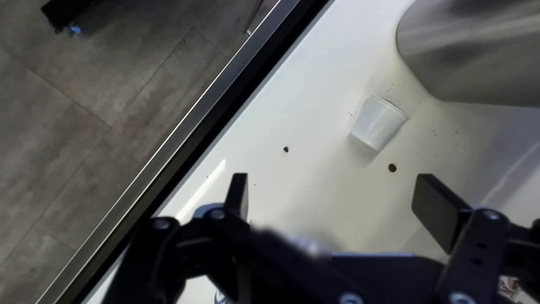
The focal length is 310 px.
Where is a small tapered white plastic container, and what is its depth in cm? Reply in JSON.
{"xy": [378, 122], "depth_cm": 30.4}
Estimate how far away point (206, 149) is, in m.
0.340
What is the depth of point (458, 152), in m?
0.373
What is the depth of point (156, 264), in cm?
8.9
